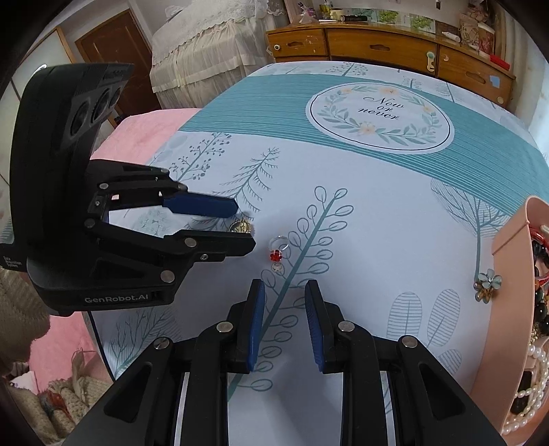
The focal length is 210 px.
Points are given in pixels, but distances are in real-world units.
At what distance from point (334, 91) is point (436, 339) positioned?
339 mm

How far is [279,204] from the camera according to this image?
0.173 m

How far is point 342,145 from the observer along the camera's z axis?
0.634ft

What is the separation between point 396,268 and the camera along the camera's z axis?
4.95 inches

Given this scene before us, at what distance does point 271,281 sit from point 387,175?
0.133m

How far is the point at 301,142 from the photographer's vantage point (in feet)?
0.687

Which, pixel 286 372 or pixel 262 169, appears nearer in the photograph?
pixel 286 372

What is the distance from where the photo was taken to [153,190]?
0.127 m

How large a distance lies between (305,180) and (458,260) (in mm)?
144

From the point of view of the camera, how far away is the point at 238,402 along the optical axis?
104 mm

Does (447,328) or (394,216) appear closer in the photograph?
(447,328)

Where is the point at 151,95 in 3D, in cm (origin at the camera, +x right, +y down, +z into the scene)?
(-184.4, -196.7, 200.4)

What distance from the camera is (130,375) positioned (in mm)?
42

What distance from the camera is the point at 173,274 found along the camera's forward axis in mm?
90

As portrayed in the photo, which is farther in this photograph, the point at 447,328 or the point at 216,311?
the point at 216,311

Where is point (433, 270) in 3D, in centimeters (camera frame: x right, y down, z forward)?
(10.3, 2.4, 11.7)

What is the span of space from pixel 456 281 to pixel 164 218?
275 mm
